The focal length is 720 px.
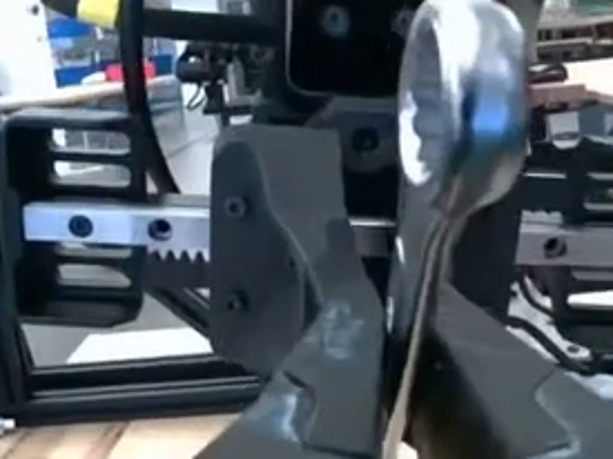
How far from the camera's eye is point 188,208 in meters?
0.187

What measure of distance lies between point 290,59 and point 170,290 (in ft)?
0.239

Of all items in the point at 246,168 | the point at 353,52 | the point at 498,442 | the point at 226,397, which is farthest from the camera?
the point at 226,397

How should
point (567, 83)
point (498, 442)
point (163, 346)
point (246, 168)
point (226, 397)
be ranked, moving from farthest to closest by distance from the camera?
1. point (567, 83)
2. point (163, 346)
3. point (226, 397)
4. point (246, 168)
5. point (498, 442)

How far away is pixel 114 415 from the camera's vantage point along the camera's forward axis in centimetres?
55.6

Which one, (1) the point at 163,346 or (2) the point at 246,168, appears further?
(1) the point at 163,346

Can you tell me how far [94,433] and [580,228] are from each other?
1.457 ft

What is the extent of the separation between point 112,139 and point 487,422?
146mm

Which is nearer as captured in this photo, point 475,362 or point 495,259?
point 475,362

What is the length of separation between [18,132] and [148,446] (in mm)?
373

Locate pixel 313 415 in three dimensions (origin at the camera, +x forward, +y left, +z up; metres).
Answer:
(0.067, -0.001, -0.017)

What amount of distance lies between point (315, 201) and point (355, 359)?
3.11 inches

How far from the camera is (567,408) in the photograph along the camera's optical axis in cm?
6.8

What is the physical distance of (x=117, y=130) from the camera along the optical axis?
191 millimetres

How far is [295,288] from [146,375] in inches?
17.95

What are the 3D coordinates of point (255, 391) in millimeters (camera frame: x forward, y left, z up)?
(551, 38, -120)

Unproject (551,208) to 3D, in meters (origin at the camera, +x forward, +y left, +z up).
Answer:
(0.192, -0.065, 0.006)

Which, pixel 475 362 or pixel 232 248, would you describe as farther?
pixel 232 248

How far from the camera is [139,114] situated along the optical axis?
0.626ft

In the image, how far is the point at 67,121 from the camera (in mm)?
190

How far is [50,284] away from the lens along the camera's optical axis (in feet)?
0.654

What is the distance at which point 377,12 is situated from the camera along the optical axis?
188mm

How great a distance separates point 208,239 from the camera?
17.3cm
